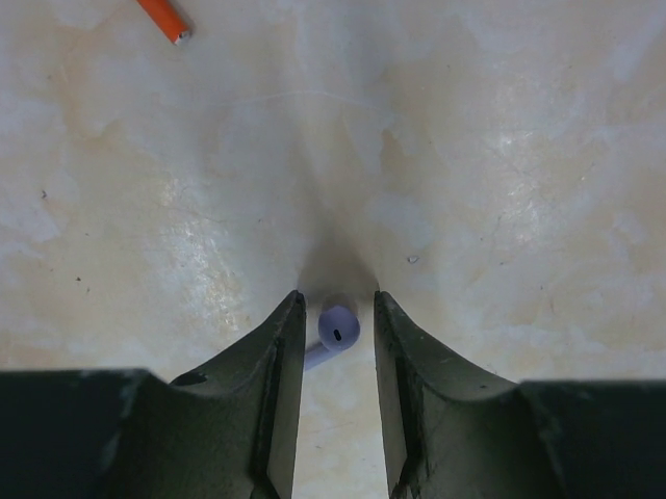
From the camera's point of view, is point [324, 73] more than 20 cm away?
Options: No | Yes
No
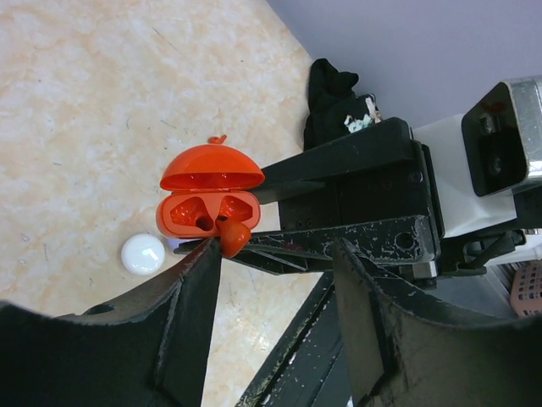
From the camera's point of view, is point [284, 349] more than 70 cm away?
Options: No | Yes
No
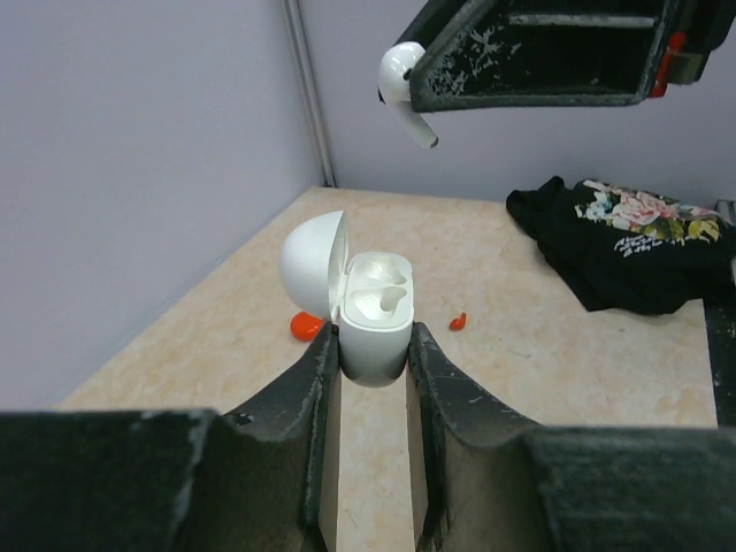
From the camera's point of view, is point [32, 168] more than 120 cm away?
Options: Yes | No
No
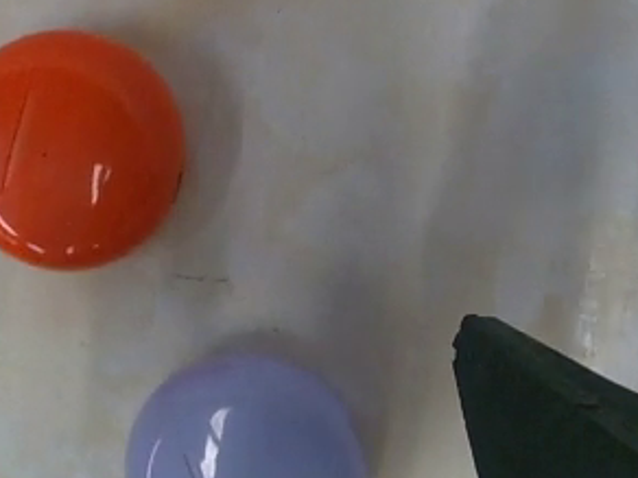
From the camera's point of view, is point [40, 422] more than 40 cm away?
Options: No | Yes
No
